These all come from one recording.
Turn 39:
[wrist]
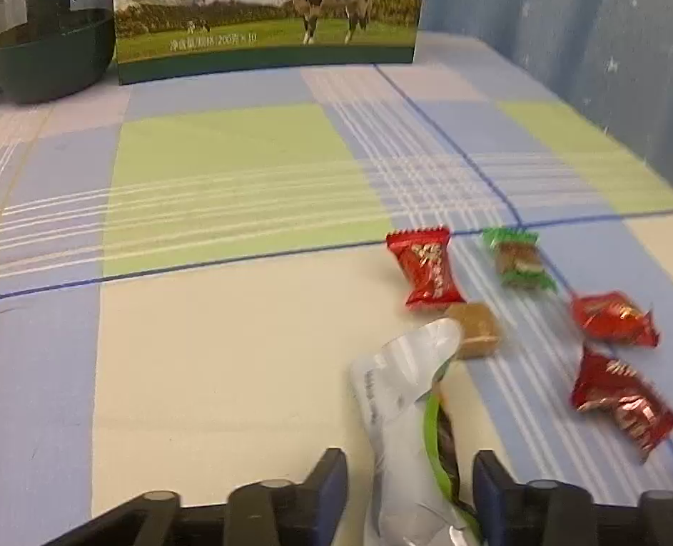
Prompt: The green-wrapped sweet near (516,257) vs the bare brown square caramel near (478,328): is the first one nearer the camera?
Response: Nope.

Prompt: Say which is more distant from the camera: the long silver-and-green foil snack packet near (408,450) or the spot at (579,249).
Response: The spot at (579,249).

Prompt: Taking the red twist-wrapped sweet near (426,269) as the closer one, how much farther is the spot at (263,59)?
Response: 8.6 inches.

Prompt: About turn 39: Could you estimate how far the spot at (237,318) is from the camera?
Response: 8.7 inches.

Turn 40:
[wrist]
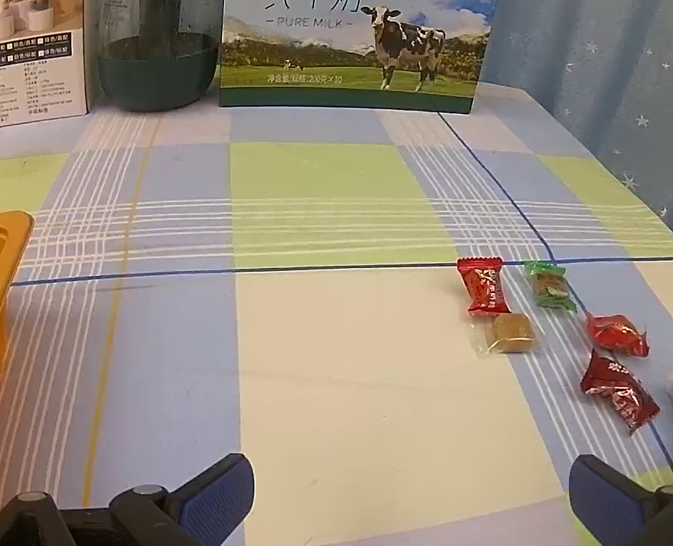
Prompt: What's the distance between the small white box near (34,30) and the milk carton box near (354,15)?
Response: 12.7 inches.

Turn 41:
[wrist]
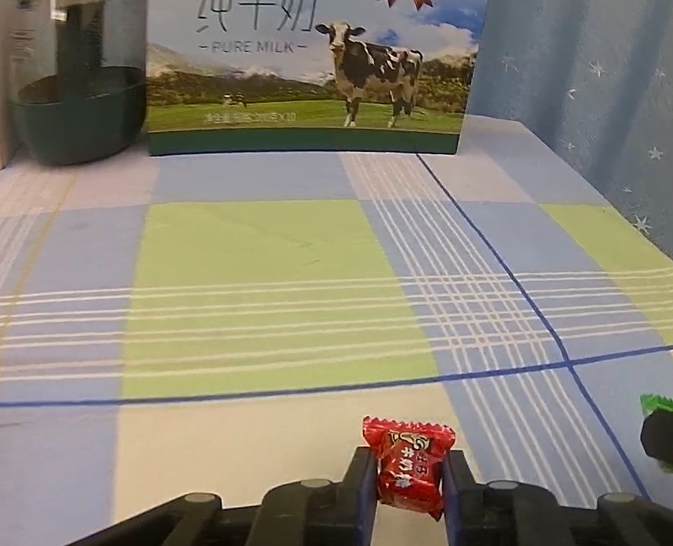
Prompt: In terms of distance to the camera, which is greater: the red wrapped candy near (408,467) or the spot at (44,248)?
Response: The spot at (44,248).

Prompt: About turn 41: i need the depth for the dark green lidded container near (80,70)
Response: 15.3 inches.

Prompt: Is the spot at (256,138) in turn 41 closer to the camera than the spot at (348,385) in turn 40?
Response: Nope.

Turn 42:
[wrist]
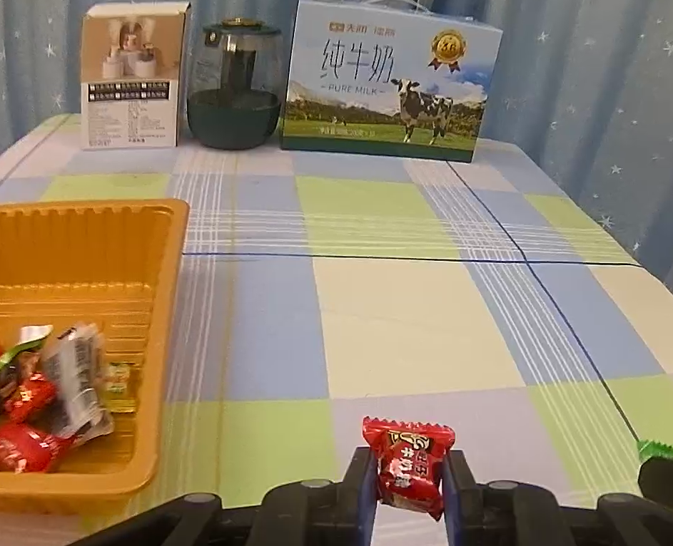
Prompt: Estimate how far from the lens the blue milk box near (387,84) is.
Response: 26.6 inches.

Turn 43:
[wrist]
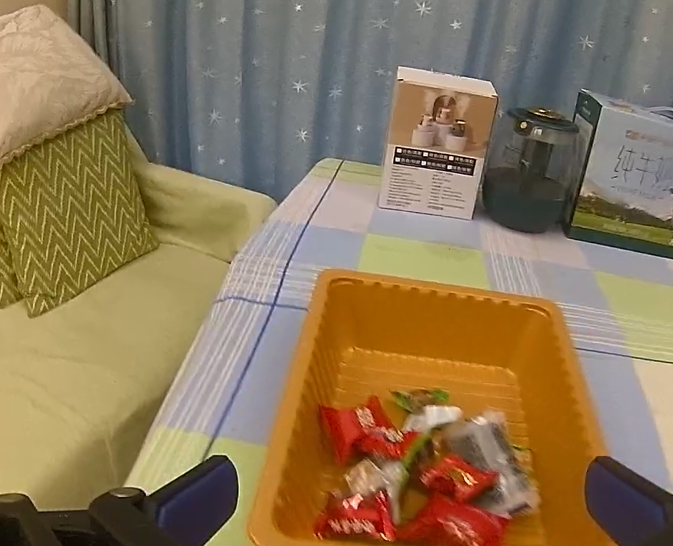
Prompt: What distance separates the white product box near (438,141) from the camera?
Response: 26.9 inches.

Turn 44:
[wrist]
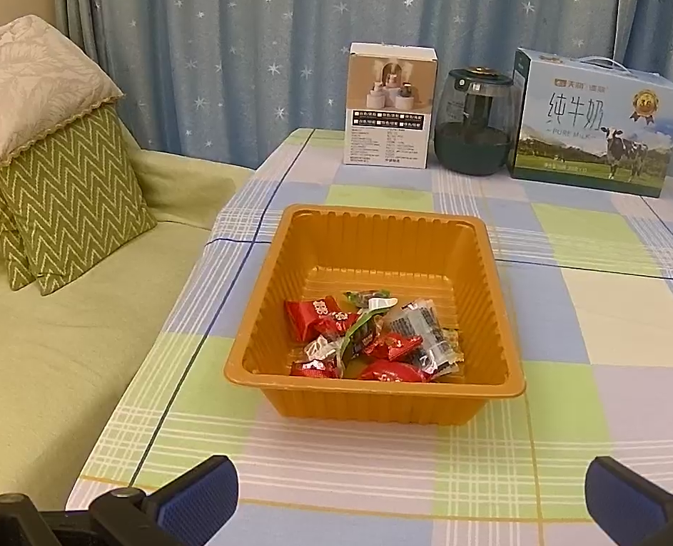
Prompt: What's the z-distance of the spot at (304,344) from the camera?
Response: 19.1 inches.

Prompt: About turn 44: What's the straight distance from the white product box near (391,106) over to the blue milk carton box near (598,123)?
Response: 13.1 inches.

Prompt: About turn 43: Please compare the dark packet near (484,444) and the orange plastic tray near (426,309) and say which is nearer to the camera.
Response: The dark packet.

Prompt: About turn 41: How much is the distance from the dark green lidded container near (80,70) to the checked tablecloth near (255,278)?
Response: 10.4 inches.

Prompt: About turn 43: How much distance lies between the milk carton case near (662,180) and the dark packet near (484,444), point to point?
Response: 20.8 inches.

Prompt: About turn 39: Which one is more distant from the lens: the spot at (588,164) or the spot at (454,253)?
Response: The spot at (588,164).

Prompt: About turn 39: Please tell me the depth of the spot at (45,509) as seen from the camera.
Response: 5.9 inches.

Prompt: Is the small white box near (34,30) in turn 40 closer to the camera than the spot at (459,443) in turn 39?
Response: Nope.

